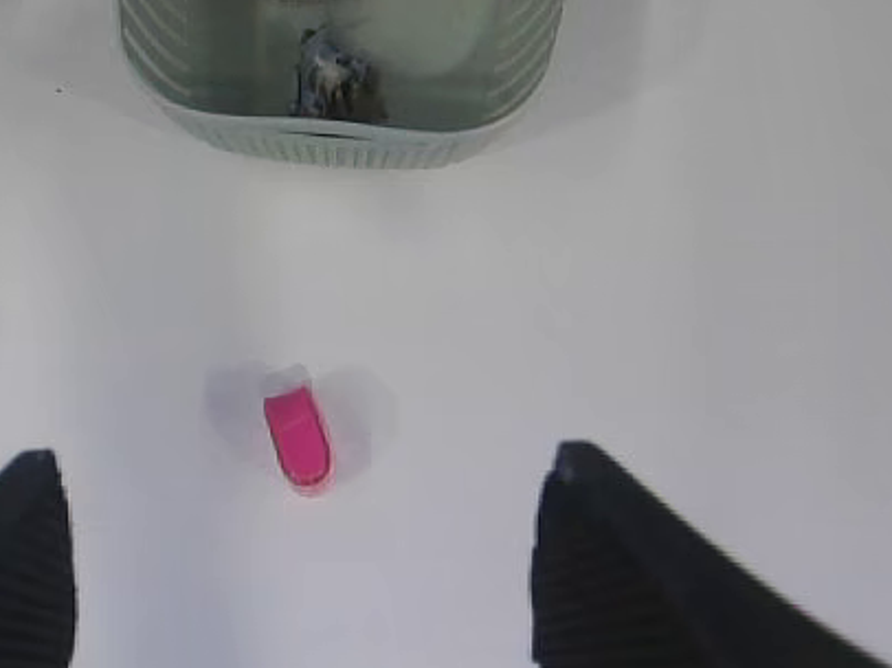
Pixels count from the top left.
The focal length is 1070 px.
fingertip-to-pink sharpener at (293, 414) distance: 10.9 inches
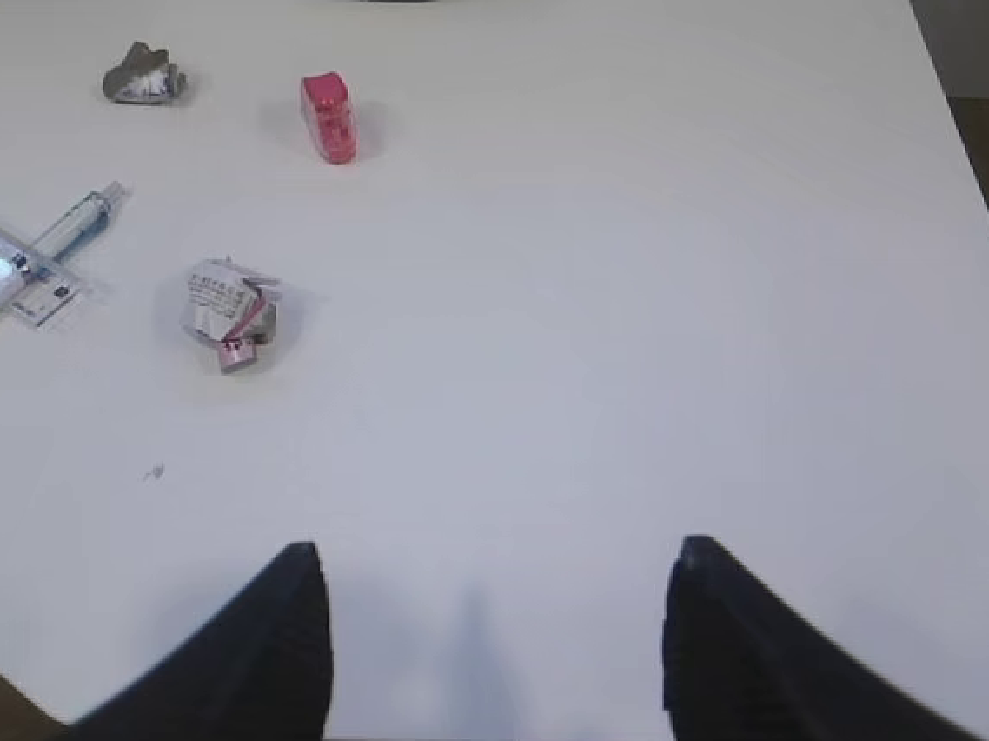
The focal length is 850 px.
fingertip-to-pen at (87, 218) distance: 13.7 inches
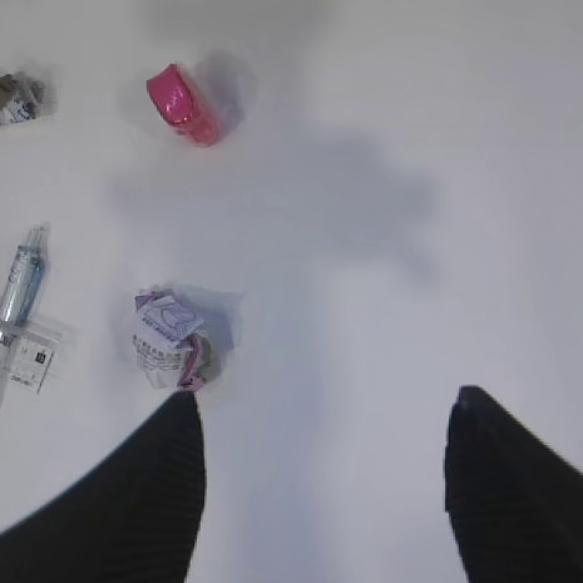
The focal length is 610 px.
fingertip-to-pink sharpener at (174, 93) distance: 8.8 inches
